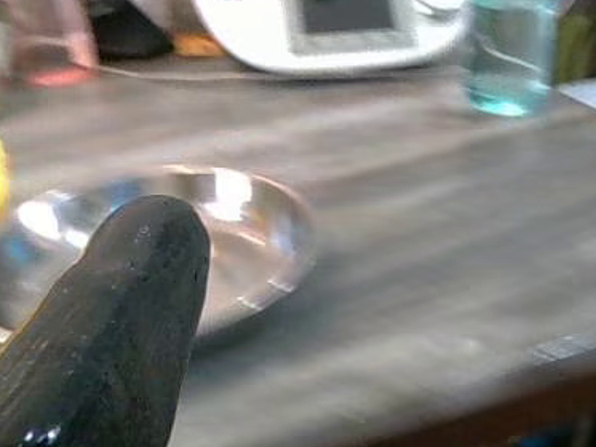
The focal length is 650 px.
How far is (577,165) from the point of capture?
41.6 cm

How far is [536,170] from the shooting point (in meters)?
0.41

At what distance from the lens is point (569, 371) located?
0.26m

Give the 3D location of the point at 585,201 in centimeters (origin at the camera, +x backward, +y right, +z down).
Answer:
(-37.0, 17.2, -1.3)

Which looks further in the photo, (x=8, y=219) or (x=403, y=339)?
(x=8, y=219)

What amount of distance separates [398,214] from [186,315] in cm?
28.5

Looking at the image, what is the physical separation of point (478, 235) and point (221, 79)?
0.37 meters

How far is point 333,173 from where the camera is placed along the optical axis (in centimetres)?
42.8

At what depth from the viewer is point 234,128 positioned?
0.52 metres

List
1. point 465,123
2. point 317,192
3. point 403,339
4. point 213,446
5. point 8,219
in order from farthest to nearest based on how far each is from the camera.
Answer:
point 465,123 > point 317,192 > point 8,219 > point 403,339 > point 213,446

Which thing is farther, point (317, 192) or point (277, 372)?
point (317, 192)

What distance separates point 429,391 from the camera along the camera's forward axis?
24.9 centimetres

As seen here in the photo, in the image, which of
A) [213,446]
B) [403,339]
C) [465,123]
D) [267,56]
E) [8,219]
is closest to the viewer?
[213,446]

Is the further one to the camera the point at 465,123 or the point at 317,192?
the point at 465,123

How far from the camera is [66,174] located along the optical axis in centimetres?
45.5

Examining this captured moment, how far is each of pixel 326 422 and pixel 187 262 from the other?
6.44 inches

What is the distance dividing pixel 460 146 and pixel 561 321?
208 millimetres

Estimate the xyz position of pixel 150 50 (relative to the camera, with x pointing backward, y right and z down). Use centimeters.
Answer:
(-71.3, -15.8, -18.8)

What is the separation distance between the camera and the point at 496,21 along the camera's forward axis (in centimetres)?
48.0

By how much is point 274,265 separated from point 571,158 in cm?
23.8

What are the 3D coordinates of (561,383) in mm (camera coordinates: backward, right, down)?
(-260, 110, 67)

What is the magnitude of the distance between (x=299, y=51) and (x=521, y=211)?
0.30 m

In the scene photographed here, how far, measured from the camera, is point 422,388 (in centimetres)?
25.0
